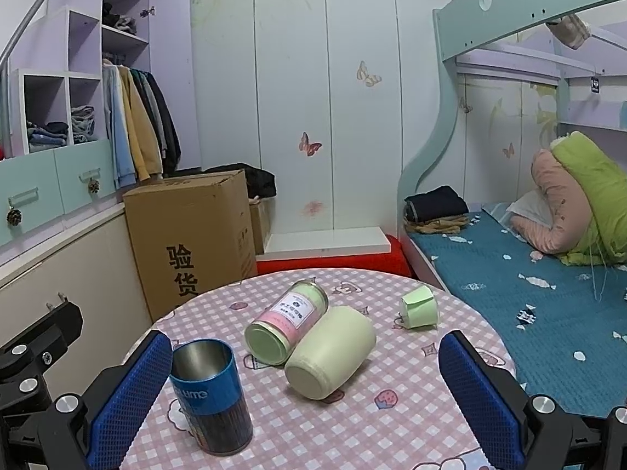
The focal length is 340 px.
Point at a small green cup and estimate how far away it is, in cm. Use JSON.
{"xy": [419, 305], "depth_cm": 46.1}
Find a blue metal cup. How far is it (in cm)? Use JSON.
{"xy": [212, 397], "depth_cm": 26.3}
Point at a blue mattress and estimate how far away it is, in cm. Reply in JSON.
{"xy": [579, 324], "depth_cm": 78.3}
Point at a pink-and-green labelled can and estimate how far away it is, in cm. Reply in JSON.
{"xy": [288, 324], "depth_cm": 43.0}
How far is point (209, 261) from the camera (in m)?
1.264
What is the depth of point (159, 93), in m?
1.543
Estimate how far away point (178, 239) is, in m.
1.232
